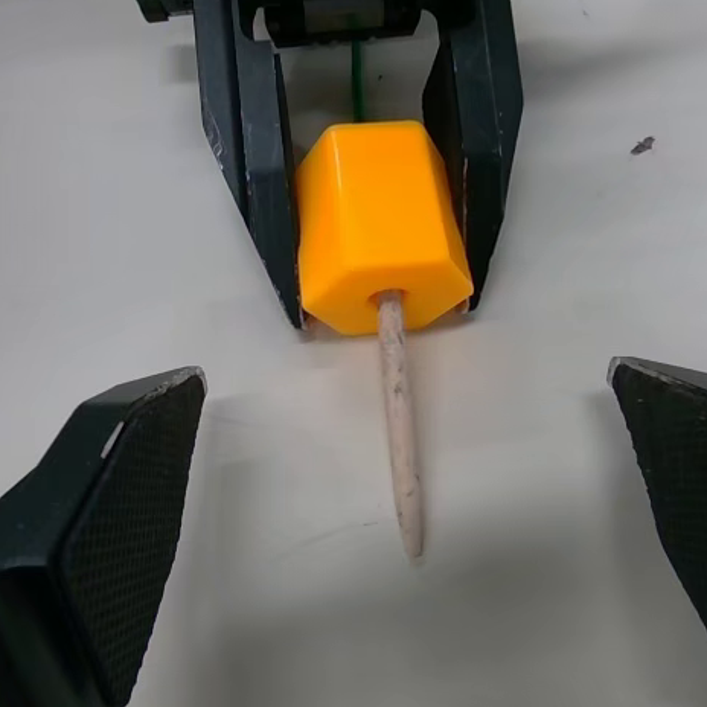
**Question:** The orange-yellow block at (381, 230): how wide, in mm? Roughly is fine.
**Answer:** Just about 27 mm.

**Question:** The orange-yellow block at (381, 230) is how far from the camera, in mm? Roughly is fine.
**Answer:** Depth: 98 mm.

